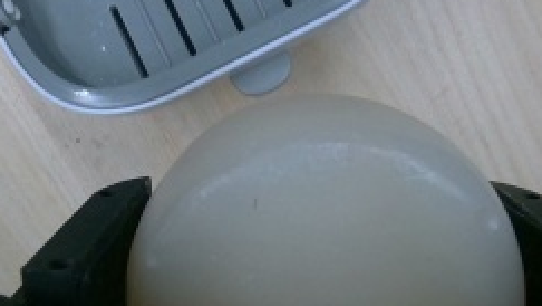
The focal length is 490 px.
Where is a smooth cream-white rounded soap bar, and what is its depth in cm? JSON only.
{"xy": [326, 287], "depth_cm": 7.2}
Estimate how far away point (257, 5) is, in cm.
17.0
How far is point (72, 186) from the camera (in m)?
0.197
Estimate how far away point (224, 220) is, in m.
0.070
